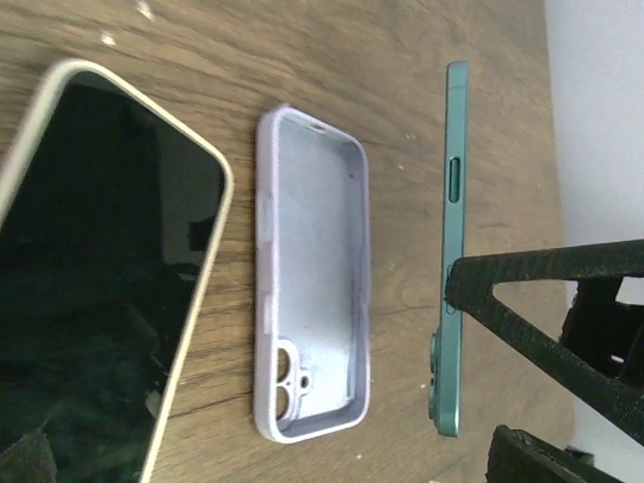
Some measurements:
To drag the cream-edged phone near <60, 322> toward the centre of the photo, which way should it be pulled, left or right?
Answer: Right
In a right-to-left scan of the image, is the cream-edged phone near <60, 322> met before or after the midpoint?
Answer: After
